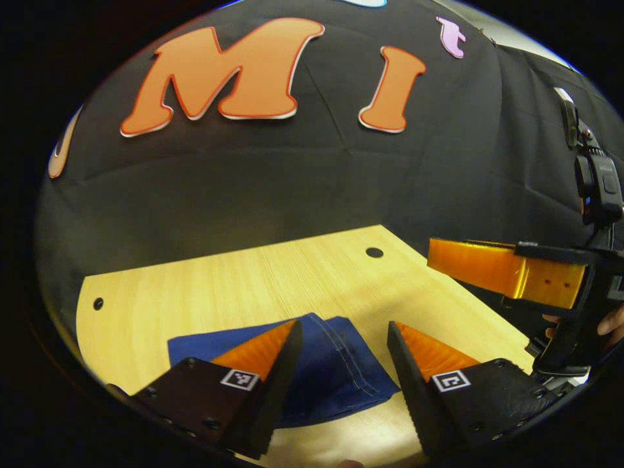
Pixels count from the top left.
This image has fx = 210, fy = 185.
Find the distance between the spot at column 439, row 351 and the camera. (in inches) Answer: Approximately 3.5 inches.
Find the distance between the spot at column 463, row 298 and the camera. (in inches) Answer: Approximately 14.9 inches.
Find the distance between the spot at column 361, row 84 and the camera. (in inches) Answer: Approximately 12.2 inches.
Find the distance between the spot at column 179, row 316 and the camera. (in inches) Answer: Approximately 15.5 inches.
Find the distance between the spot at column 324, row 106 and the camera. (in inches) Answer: Approximately 13.1 inches.
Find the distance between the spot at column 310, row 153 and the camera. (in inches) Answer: Approximately 15.8 inches.
